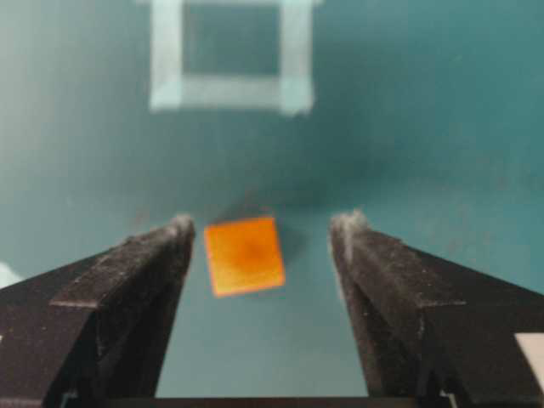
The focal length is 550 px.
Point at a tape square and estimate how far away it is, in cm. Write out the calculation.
Position in the image: (229, 55)
Endpoints: (150, 57), (311, 57)
Apparent size = 311 − 150 = 161 px
True size ≈ 6.8 cm
Depth = focal length × true size ÷ apparent size = 550 × 6.8 ÷ 161 = 23.2 cm
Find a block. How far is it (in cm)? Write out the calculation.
Position in the image: (245, 254)
Endpoints: (237, 221), (250, 292)
Apparent size = √((250 − 237)² + (292 − 221)²) = 72 px
True size ≈ 2.7 cm
Depth = focal length × true size ÷ apparent size = 550 × 2.7 ÷ 72 = 20.6 cm
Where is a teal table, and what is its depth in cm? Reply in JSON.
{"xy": [425, 102], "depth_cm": 23.8}
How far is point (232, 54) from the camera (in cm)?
23.4
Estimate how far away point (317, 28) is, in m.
0.237
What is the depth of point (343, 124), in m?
0.235
